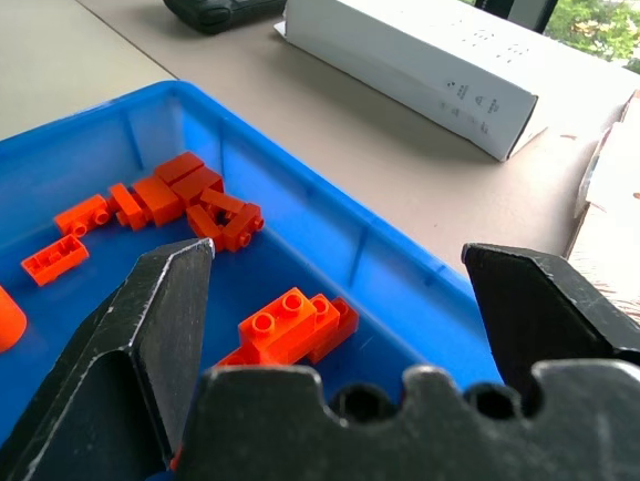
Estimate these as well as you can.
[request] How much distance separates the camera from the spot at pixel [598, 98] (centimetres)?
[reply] That's 40.9 cm.
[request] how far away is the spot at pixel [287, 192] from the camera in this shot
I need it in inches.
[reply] The spot at pixel [287, 192] sits about 8.9 in away.
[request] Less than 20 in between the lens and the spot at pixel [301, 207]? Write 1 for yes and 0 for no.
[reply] 1
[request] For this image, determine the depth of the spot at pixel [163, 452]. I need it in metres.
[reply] Estimated at 0.067 m.
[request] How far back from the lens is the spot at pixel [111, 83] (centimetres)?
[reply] Depth: 36.2 cm.
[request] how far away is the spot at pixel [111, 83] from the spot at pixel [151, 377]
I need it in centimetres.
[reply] ~37.0 cm
